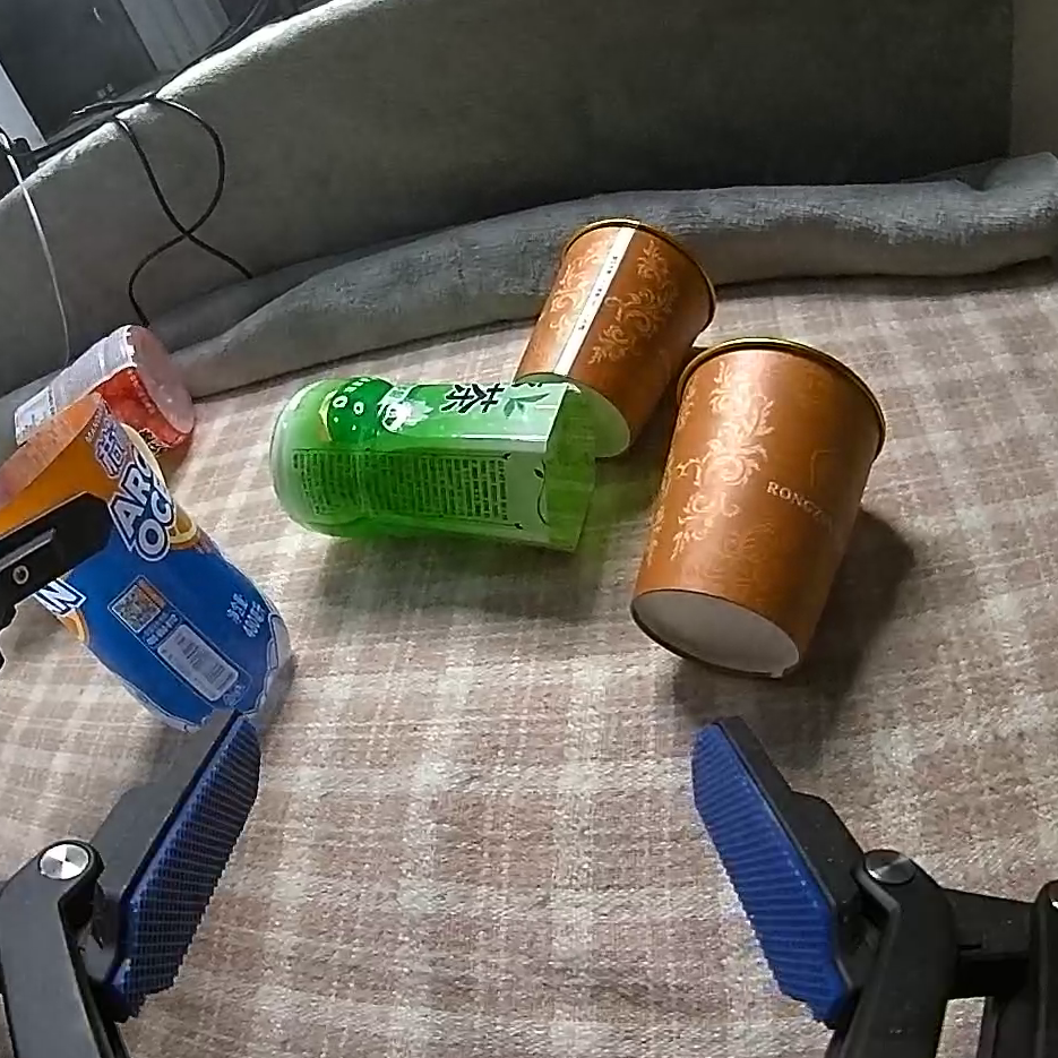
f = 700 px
<question>In this picture, how far from the camera is the grey blanket at column 807, row 42?
a) 0.397m
b) 0.257m</question>
<answer>b</answer>
<question>The green bottle width?
a) 0.053m
b) 0.031m</question>
<answer>a</answer>
<question>What would a ruler say the green bottle is, lengthwise?
a) 0.122m
b) 0.041m
c) 0.024m
d) 0.071m</question>
<answer>a</answer>
